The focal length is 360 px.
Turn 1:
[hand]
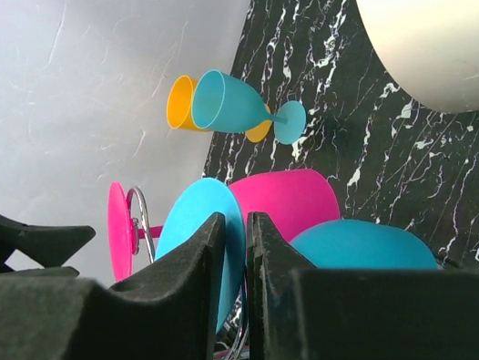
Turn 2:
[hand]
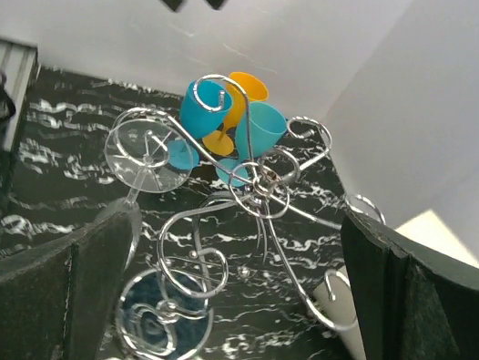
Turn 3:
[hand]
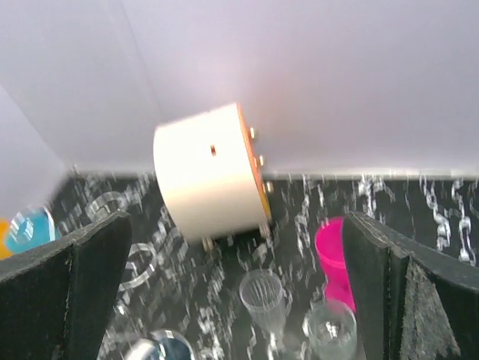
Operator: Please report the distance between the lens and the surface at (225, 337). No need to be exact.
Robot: That's 25 inches.
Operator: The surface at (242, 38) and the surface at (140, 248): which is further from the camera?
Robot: The surface at (140, 248), I'd say.
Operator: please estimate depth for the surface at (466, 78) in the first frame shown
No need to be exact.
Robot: Depth: 9 inches.
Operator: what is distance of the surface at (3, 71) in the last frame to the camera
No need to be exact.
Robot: I'd say 35 inches.
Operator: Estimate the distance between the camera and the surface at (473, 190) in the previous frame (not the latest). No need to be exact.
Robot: 25 inches from the camera.
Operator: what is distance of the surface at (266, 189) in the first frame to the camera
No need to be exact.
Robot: The depth is 11 inches.
